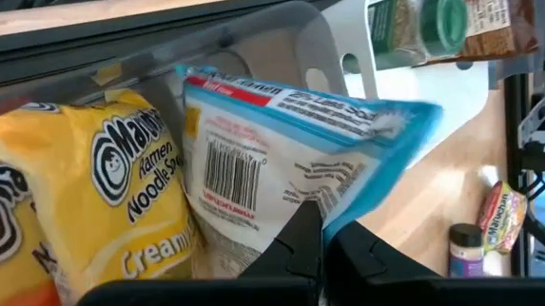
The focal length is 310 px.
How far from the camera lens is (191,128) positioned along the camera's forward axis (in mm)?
147

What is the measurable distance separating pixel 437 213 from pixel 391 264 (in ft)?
1.509

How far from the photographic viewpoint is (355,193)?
0.092 m

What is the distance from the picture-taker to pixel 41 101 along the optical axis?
0.526 feet

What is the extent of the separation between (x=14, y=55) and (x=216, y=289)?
0.551 ft

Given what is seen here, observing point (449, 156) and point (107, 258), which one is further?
point (449, 156)

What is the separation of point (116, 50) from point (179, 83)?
0.146 feet

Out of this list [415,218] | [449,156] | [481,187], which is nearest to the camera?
[415,218]

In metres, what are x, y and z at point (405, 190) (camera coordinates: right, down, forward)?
(0.174, 0.049, 0.393)

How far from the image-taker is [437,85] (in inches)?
13.97

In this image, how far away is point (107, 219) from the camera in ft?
0.315

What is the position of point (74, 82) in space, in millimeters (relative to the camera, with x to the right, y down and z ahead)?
(-104, -37, 166)

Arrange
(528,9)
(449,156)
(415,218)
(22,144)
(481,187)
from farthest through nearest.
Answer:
(481,187), (449,156), (415,218), (528,9), (22,144)

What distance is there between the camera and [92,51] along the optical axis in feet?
0.529

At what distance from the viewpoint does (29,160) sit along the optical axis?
7.6 cm

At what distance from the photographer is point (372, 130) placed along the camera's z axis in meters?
0.103

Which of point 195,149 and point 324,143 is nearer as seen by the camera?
point 324,143

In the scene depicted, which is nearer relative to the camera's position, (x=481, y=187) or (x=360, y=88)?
(x=360, y=88)

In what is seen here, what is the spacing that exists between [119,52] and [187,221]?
101mm

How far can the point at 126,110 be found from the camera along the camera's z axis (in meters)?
0.122

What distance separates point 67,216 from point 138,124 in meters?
0.048

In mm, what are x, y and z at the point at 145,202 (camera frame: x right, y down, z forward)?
(-47, 18, 115)

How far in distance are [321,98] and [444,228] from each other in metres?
0.456
